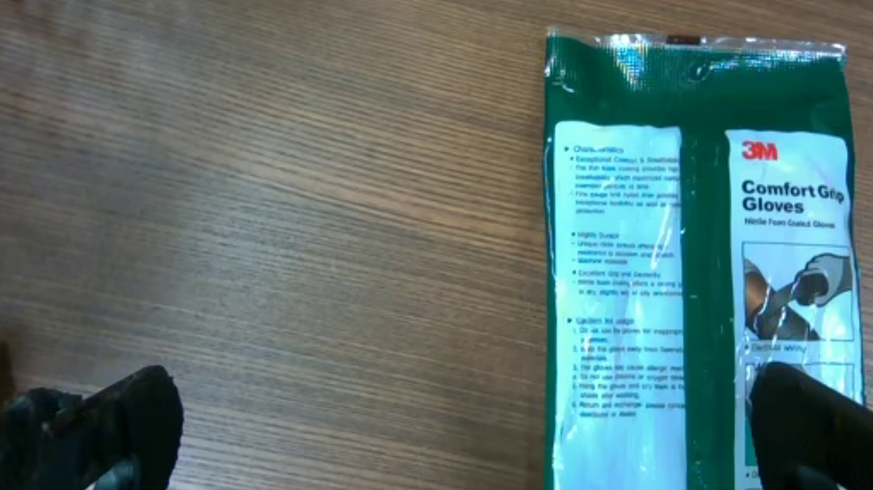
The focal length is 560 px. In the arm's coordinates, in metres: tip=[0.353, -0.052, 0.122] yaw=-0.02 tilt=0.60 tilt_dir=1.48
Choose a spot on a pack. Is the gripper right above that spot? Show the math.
Pack: at (701, 151)
Going straight down, the gripper lands at: (449, 330)
Gap right in the picture ≈ 0.104 m
Gap up in the picture ≈ 0.076 m
Picture right, in the arm's axes = (cos(yaw), sin(yaw)) = (cos(-0.02), sin(-0.02)) = (1.000, -0.020)
Picture up, in the arm's axes = (-sin(yaw), cos(yaw)) = (0.020, 1.000)
Move = gap right * picture right + gap up * picture up = 0.104 * (1.000, -0.020) + 0.076 * (0.020, 1.000) = (0.106, 0.074) m
Target = tip + move = (0.353, -0.052) + (0.106, 0.074) = (0.459, 0.022) m
Distance to move = sqrt(0.106^2 + 0.074^2) = 0.129 m
Lined up (within 0.02 m)? 0.129 >= 0.02, so no
